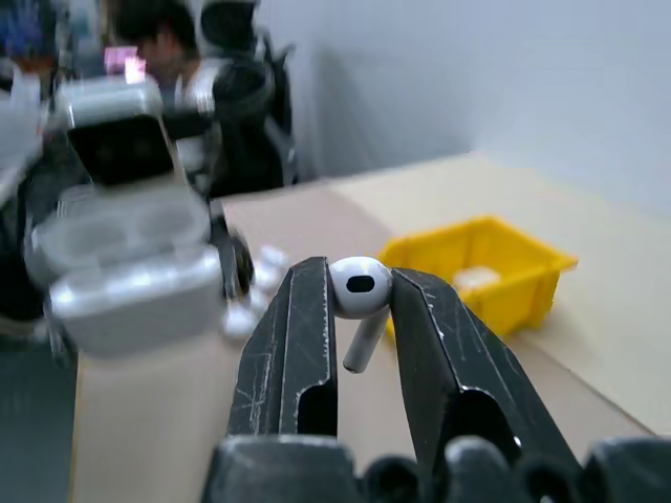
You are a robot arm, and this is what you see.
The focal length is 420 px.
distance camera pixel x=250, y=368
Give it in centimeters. 6.1
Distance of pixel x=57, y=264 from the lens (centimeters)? 14.2
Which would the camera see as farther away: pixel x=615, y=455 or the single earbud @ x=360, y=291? single earbud @ x=360, y=291
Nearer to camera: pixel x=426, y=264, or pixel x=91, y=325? pixel x=91, y=325
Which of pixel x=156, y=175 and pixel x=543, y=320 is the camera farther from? pixel x=543, y=320
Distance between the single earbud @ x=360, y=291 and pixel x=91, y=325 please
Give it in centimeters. 7.8
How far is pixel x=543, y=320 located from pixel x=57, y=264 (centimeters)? 39.5
